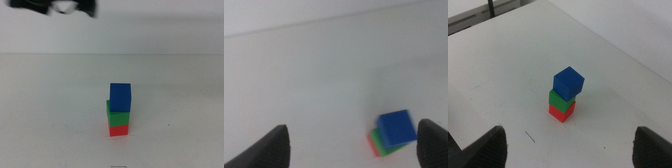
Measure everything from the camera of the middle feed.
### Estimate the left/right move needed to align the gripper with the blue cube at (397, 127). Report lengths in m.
0.072 m to the right

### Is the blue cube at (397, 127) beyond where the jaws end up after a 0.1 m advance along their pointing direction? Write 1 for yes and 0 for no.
1

